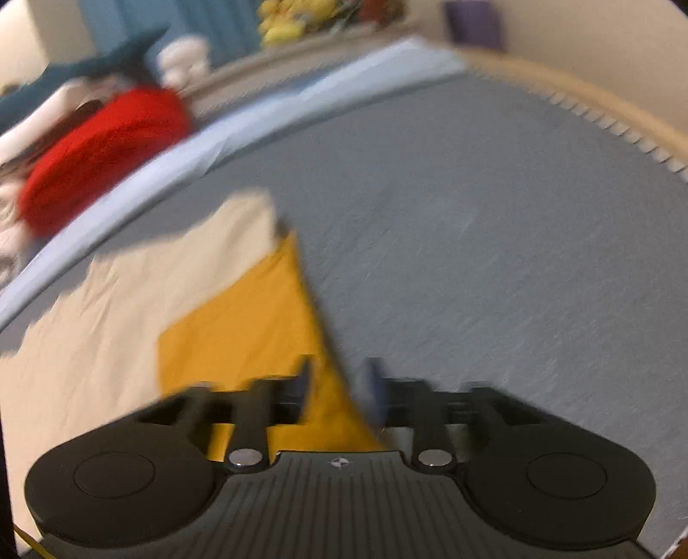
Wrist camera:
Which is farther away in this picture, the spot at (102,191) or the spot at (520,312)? the spot at (102,191)
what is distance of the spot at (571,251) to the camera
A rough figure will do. about 226mm
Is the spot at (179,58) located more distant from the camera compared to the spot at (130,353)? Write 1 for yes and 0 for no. 1
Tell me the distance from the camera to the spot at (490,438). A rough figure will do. about 59mm
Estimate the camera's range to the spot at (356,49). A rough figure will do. about 1047mm
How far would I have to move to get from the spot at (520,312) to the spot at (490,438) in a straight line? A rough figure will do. about 176mm
